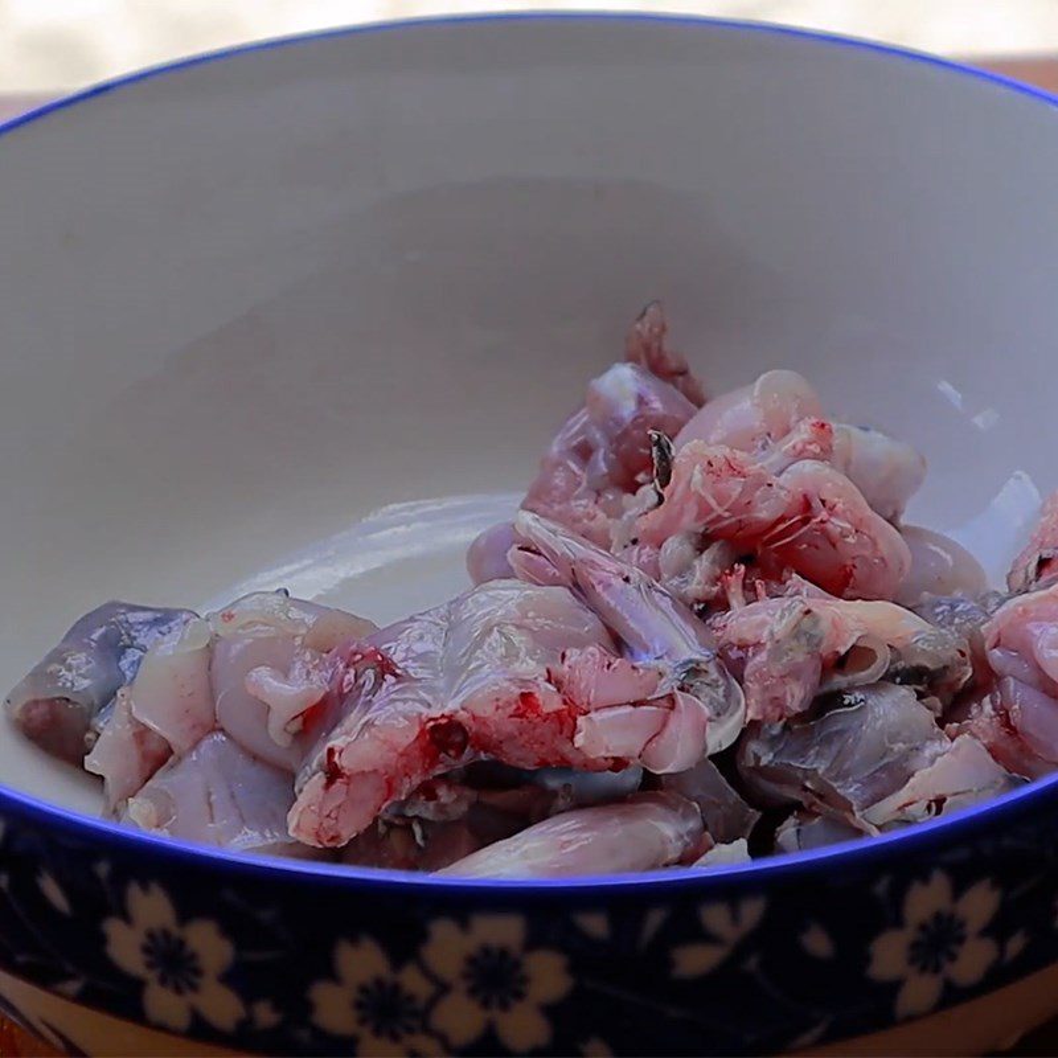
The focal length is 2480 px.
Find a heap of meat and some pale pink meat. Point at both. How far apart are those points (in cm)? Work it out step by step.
Heap of meat: pixel (602, 661), depth ~ 38.0 cm
Pale pink meat: pixel (520, 687), depth ~ 37.3 cm
Gap in the image plane ~ 1.3 cm
Depth gap = 38.0 - 37.3 = 0.7 cm
Straight-line distance = sqrt(gap in the image plane**2 + depth gap**2) = sqrt(1.3**2 + 0.7**2) = 1.5 cm
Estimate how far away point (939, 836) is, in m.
0.32
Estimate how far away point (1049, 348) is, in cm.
51.6
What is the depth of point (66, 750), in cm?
44.7
